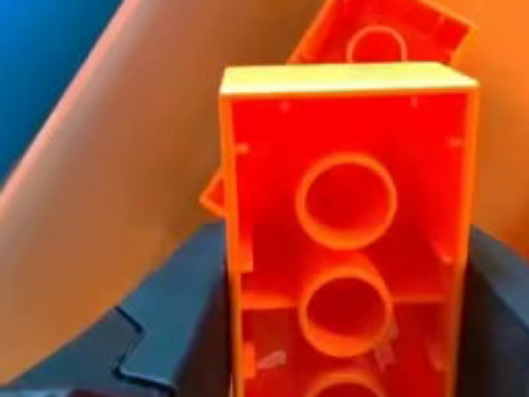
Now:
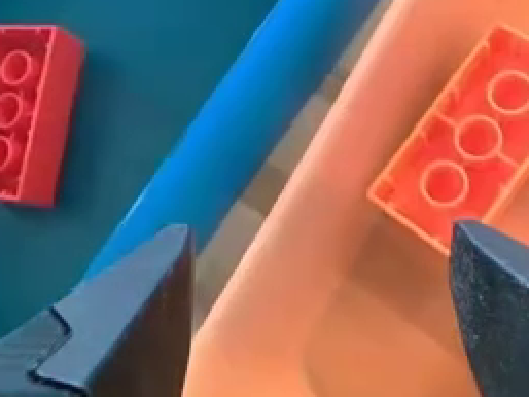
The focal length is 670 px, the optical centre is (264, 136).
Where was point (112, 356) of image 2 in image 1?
on the gripper
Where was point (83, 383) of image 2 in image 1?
on the gripper
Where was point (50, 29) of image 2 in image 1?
out of view
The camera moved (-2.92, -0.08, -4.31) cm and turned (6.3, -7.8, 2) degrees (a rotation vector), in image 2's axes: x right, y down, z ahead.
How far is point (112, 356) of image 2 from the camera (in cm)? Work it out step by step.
Same point in image 1: it moves with the camera, so can't triangulate
Depth by eye ≈ 6.6 cm
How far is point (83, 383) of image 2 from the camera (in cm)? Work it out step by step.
Same point in image 1: it moves with the camera, so can't triangulate
Depth by eye ≈ 6.0 cm
